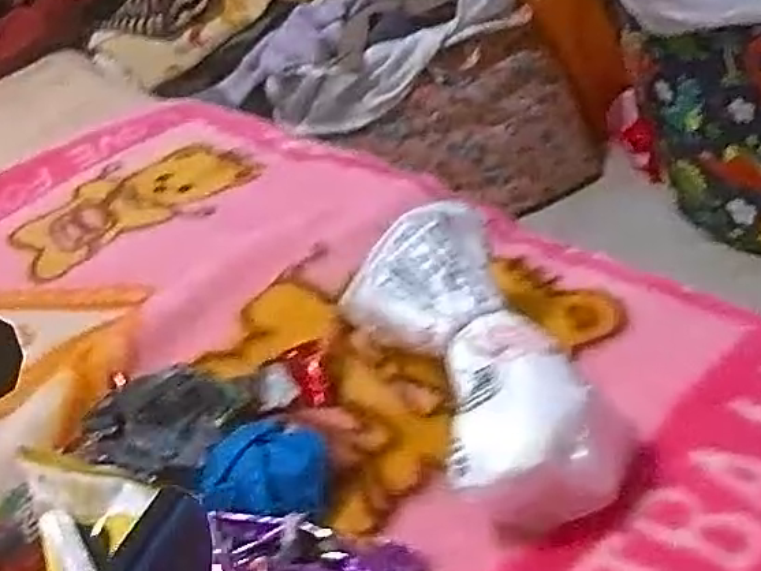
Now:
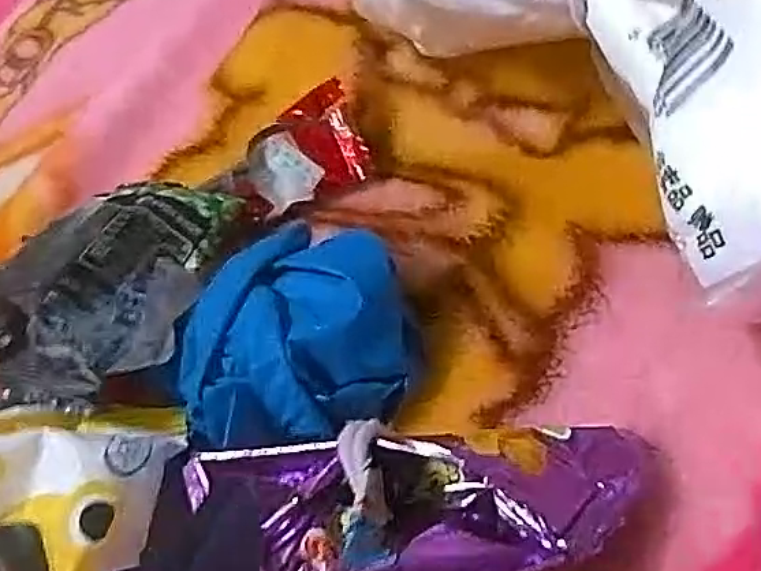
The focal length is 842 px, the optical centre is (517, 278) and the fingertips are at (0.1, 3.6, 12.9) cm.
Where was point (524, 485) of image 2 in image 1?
[361, 556]
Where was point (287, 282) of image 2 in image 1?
[270, 446]
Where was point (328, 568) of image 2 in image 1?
out of view
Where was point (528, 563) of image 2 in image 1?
out of view
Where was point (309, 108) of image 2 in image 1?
[299, 353]
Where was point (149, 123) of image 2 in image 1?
[194, 325]
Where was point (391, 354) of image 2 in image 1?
[315, 492]
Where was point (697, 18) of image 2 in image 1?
[490, 372]
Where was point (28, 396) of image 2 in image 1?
[117, 462]
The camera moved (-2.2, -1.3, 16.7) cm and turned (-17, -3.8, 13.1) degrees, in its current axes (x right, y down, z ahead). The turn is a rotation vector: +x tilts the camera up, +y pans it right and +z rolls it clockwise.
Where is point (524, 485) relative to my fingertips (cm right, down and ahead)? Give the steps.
Match in image 1: (361, 556)
Lens distortion: too large to triangulate
Depth ≈ 12.8 cm
Right of the camera = (x - centre x) × depth / focal length = (524 - 517) × 12.8 / 842 = 0.1 cm
Down from the camera = (y - centre y) × depth / focal length = (485 - 278) × 12.8 / 842 = 3.1 cm
Offset = (right, down, depth) - fingertips = (0.1, 3.1, 12.8) - (0.1, 3.6, 12.9) = (0.0, -0.5, -0.1) cm
Is that point where the fingertips would close? yes
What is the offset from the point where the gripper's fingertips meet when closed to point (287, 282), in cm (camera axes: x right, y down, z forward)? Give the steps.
Match in image 1: (270, 446)
Lens distortion: too large to triangulate
Depth ≈ 17.0 cm
Right of the camera ≈ -4.8 cm
Down from the camera ≈ 0.1 cm
Offset = (right, down, depth) - fingertips = (-4.8, 0.1, 17.0) - (0.1, 3.6, 12.9) = (-4.9, -3.5, 4.1) cm
Is that point where the fingertips would close? no
